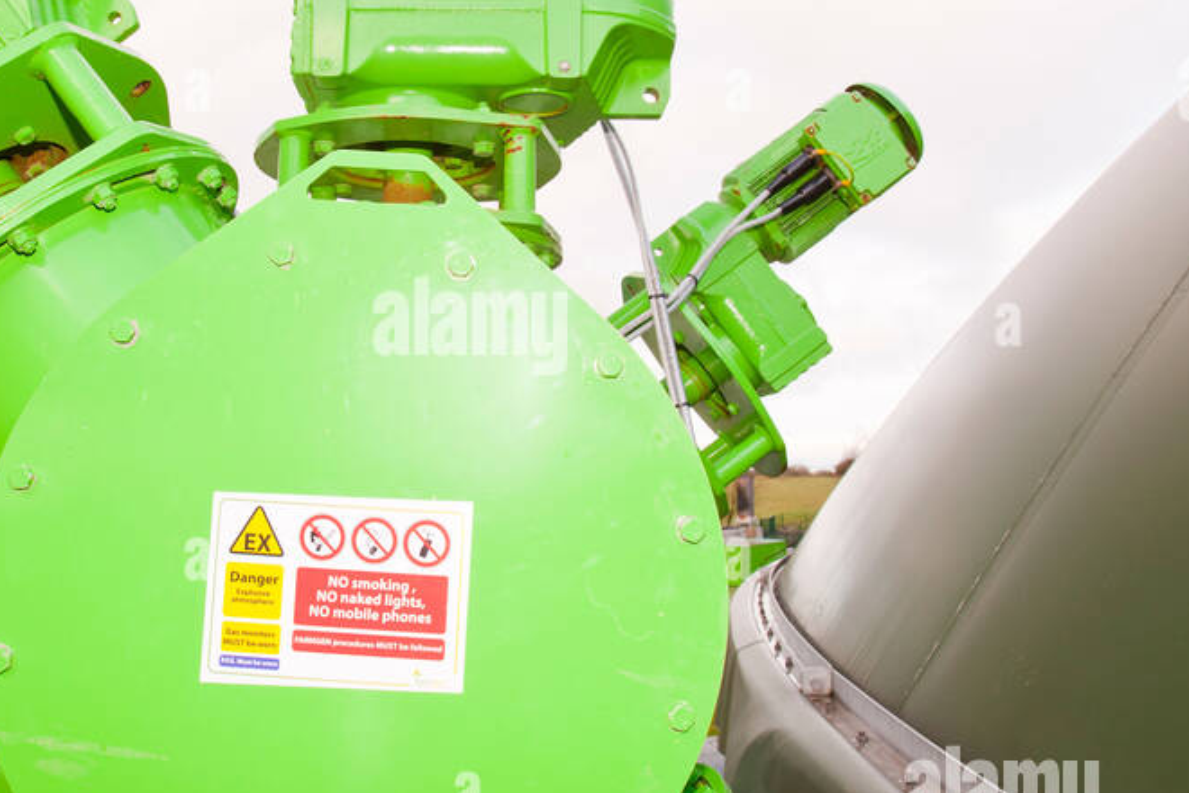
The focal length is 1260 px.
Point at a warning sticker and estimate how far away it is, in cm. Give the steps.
Pixel: (337, 593)
Endpoints: (204, 588), (467, 595)
Size in pixels = sqrt((467 - 204)^2 + (595 - 588)^2) = 263 px
Real size ≈ 27.2 cm
Distance = focal length * real size / size in pixels = 1260 * 27.2 / 263 = 130.3 cm
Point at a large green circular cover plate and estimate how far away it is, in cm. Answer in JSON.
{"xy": [303, 521], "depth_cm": 132.1}
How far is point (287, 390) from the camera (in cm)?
133.7
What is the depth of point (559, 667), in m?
1.316
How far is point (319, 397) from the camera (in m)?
1.336
